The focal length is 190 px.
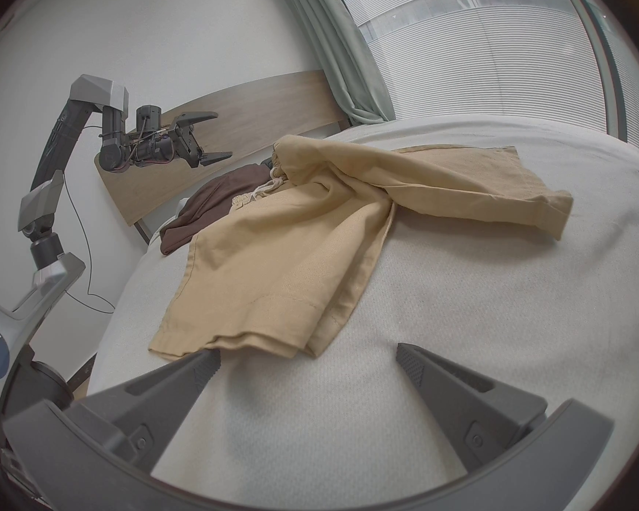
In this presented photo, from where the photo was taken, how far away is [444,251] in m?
0.103

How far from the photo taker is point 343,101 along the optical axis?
1.012 m

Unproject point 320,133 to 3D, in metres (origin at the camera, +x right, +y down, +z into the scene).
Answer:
(0.011, -0.804, 1.129)

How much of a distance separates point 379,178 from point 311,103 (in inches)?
48.44

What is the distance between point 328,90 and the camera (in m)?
1.018

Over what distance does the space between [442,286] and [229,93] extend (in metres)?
1.185

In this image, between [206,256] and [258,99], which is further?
[258,99]

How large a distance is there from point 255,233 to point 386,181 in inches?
5.57

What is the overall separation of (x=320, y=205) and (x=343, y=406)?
0.175 meters

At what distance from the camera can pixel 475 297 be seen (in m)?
0.074

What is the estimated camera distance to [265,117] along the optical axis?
34.40 inches

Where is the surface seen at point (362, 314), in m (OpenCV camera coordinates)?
(0.022, 0.030, 0.093)

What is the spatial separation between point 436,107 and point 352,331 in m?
1.338

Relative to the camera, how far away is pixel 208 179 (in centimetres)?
79.8

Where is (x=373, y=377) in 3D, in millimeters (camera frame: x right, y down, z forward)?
(22, 49, 67)

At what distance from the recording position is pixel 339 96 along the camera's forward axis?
1004 millimetres

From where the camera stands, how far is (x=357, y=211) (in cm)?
13.3

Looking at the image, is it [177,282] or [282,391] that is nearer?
[282,391]

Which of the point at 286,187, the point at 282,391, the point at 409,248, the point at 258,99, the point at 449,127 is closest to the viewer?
the point at 282,391

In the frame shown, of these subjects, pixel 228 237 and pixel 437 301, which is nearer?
pixel 437 301

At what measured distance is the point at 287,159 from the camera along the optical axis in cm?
26.8

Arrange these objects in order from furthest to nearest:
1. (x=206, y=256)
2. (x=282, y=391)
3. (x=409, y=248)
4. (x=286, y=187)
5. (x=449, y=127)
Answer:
(x=449, y=127), (x=286, y=187), (x=206, y=256), (x=409, y=248), (x=282, y=391)

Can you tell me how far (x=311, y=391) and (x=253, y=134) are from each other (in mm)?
1111
